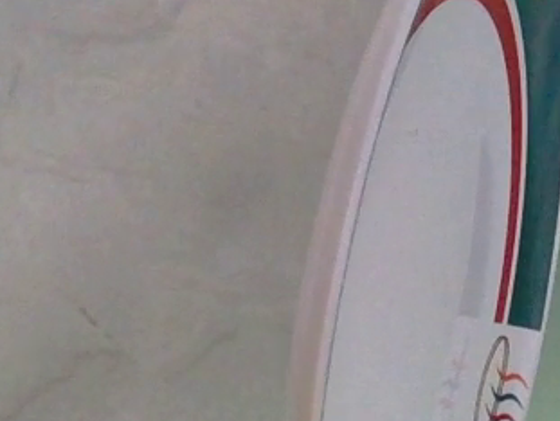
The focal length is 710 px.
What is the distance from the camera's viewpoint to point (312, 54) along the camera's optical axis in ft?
1.173

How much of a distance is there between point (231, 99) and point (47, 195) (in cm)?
9.8

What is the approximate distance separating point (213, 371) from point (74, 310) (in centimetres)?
6.7

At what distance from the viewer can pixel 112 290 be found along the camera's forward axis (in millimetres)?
272

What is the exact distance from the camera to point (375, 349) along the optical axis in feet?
0.518

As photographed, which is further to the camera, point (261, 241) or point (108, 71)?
point (261, 241)

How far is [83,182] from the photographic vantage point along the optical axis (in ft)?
0.885

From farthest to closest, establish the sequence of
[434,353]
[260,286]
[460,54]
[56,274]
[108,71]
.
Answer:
[260,286], [108,71], [56,274], [434,353], [460,54]

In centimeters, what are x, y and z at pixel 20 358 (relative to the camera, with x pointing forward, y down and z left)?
(24.5, 5.2, 9.1)

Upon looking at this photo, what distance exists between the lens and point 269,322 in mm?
320

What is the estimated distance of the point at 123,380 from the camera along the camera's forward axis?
0.883 ft

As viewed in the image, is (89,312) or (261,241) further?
(261,241)

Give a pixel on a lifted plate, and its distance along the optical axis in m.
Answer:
(440,279), 0.192 m

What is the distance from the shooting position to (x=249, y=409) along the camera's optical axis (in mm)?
306

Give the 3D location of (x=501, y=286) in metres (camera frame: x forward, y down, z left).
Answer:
(0.220, 0.024, -0.070)

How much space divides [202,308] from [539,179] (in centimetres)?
14.8

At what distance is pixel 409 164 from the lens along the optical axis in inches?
6.35

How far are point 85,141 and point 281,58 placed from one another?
0.113 metres
